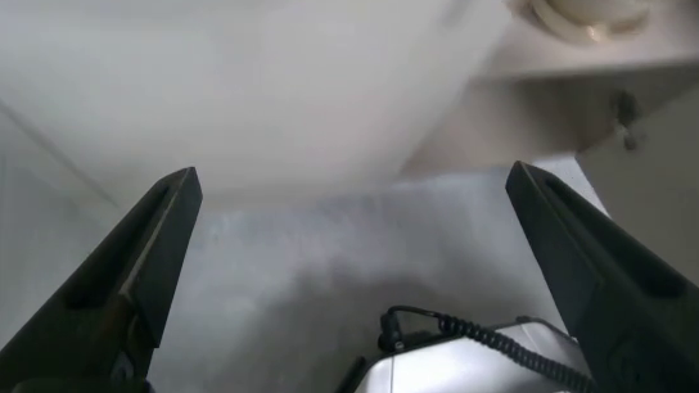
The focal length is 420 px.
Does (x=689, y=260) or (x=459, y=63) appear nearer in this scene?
(x=459, y=63)

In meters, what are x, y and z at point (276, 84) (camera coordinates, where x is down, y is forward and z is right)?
(-0.090, 0.334, -0.059)

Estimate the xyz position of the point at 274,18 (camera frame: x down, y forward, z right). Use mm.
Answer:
(-114, 266, -48)

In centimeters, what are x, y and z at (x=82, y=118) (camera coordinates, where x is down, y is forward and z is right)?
(-6.1, 31.7, -20.9)

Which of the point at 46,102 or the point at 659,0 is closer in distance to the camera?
the point at 46,102

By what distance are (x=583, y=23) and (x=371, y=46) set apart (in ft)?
0.888

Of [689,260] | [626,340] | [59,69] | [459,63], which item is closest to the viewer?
[626,340]

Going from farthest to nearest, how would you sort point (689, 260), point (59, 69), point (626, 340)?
point (689, 260) > point (59, 69) > point (626, 340)

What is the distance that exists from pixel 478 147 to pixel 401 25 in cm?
45.8

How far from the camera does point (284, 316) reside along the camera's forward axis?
27.85 inches

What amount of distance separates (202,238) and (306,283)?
0.646ft

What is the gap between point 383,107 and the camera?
42.3cm

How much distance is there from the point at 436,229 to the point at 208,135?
1.742 feet

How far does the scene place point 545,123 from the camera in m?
0.760

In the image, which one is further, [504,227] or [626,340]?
[504,227]

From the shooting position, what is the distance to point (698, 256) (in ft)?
2.055

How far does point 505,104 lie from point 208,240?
57.0 cm

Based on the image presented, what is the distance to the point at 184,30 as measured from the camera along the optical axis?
0.256 m

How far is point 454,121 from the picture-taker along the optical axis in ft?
2.379

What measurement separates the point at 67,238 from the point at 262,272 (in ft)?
1.130

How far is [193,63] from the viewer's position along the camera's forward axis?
0.289m

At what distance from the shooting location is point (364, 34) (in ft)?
0.989

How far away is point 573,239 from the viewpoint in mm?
107
